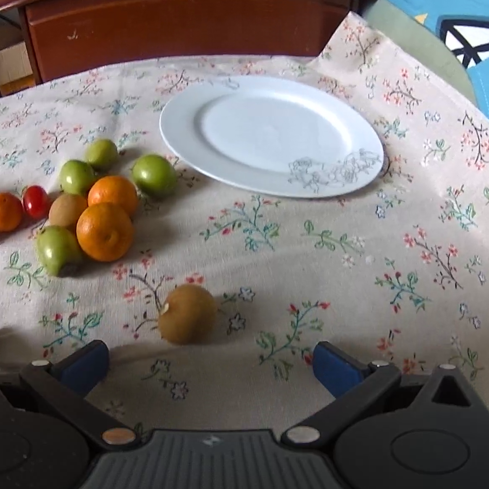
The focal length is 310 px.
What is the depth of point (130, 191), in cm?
18.9
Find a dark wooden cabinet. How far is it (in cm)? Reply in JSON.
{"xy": [181, 30], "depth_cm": 31.4}
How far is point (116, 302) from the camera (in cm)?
17.1
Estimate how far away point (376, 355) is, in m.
0.150
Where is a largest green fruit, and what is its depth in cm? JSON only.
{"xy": [58, 250], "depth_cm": 16.3}
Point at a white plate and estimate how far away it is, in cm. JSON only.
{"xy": [272, 135], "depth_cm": 25.6}
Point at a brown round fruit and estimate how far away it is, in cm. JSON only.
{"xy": [187, 314], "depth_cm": 14.4}
